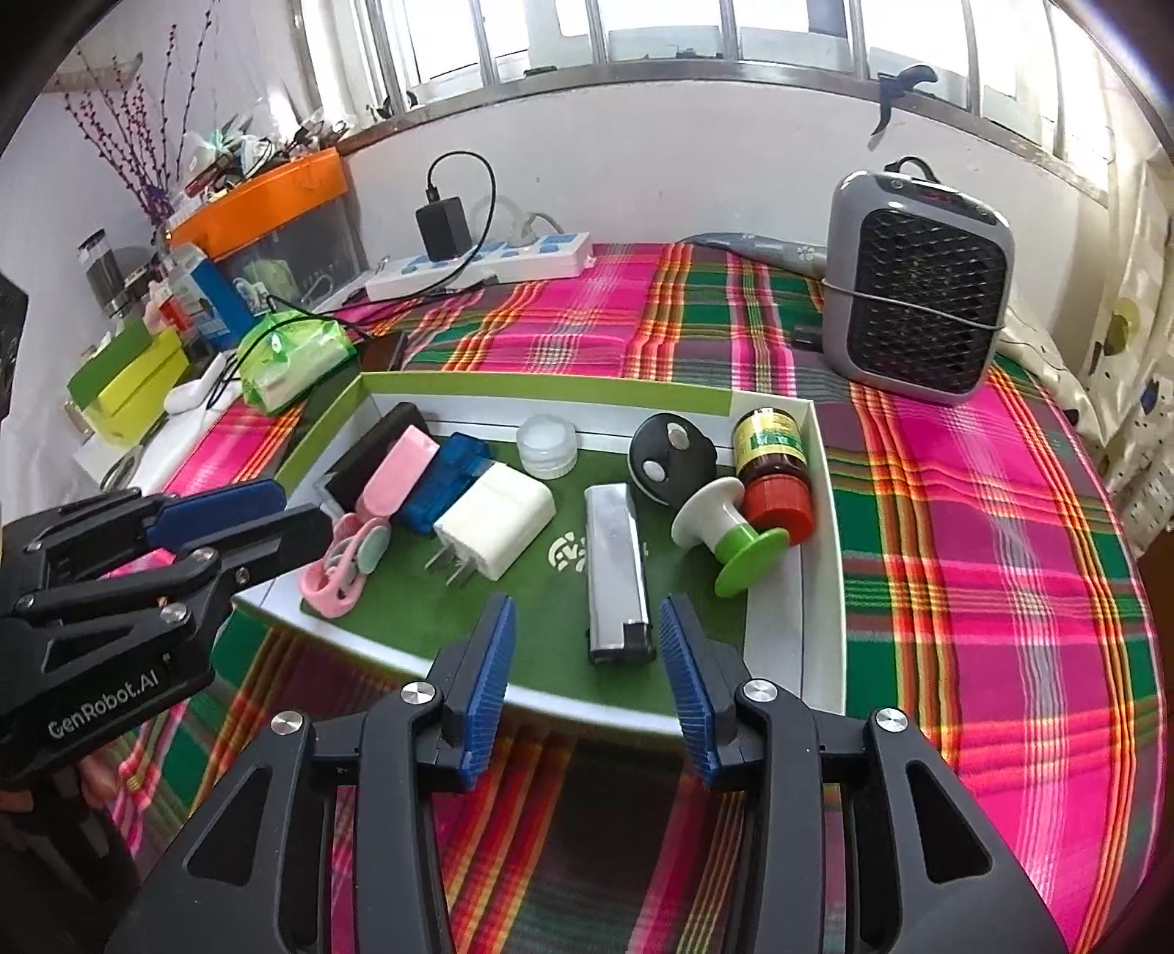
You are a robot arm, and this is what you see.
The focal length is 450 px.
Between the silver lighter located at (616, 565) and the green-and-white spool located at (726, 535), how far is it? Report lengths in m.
About 0.041m
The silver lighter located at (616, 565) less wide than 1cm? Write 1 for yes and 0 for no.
0
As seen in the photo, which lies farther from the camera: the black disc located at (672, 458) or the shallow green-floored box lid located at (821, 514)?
The black disc
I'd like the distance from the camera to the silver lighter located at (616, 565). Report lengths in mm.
About 162mm
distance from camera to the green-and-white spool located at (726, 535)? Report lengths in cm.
About 15.2cm
